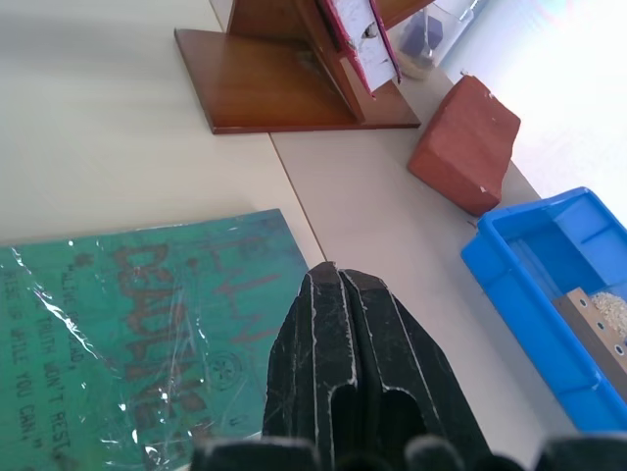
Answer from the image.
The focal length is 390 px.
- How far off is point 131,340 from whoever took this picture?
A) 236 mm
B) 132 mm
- A
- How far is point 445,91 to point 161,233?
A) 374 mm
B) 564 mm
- B
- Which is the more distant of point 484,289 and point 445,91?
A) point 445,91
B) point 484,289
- A
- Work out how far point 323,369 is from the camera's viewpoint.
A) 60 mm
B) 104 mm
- A
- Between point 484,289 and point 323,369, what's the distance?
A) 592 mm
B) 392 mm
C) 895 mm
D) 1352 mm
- B
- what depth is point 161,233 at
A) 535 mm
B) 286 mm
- B
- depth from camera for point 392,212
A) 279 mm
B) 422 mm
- B
